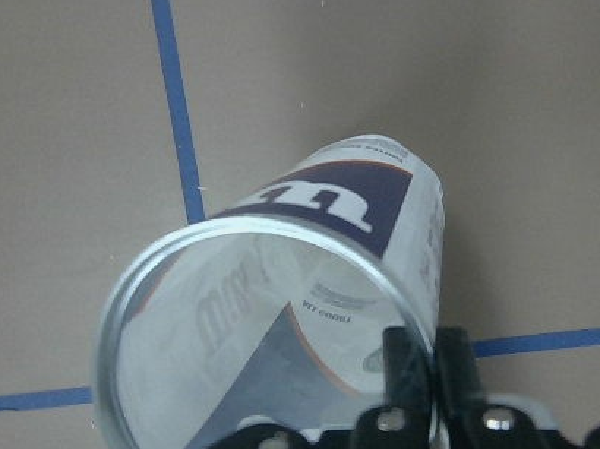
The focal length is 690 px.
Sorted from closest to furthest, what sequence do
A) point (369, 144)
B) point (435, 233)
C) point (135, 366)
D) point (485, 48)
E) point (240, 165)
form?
1. point (135, 366)
2. point (435, 233)
3. point (369, 144)
4. point (485, 48)
5. point (240, 165)

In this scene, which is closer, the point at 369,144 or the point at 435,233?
the point at 435,233

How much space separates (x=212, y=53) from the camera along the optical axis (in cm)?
37.0

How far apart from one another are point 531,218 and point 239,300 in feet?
0.655

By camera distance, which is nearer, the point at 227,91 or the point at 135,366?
the point at 135,366

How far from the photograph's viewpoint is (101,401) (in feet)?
0.619

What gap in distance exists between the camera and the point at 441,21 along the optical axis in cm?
35.4

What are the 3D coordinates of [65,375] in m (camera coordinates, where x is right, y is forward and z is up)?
(-0.132, 0.409, -0.086)

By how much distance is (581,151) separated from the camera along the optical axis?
35.6cm

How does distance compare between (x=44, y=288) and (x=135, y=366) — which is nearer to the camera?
(x=135, y=366)

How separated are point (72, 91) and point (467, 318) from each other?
24.9 cm

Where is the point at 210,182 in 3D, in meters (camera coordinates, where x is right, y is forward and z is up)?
(-0.049, 0.381, 0.023)

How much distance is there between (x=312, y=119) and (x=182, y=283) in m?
0.183

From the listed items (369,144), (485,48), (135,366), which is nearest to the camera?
(135,366)

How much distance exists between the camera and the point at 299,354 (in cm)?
23.5

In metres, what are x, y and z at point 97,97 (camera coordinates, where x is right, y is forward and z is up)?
(-0.108, 0.380, 0.069)

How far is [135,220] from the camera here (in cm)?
38.9

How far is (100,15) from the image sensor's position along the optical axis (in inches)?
14.69

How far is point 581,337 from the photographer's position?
0.372 metres

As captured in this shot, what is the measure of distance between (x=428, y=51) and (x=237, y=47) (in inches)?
3.99

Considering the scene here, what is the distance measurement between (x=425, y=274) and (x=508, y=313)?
0.684 feet

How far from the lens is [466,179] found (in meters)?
0.366

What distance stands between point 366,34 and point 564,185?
0.442 feet
